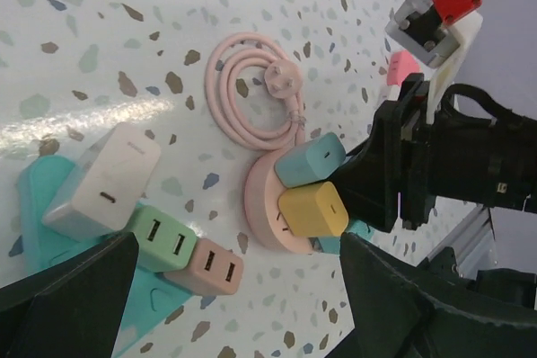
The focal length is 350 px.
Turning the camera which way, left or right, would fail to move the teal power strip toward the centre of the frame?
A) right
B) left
A) right
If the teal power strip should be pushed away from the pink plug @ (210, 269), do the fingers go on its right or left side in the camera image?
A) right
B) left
A) right
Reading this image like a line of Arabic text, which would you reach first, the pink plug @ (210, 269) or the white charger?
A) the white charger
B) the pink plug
B) the pink plug
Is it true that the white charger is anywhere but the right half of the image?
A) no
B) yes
B) yes
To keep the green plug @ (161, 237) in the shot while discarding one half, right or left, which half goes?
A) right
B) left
A) right
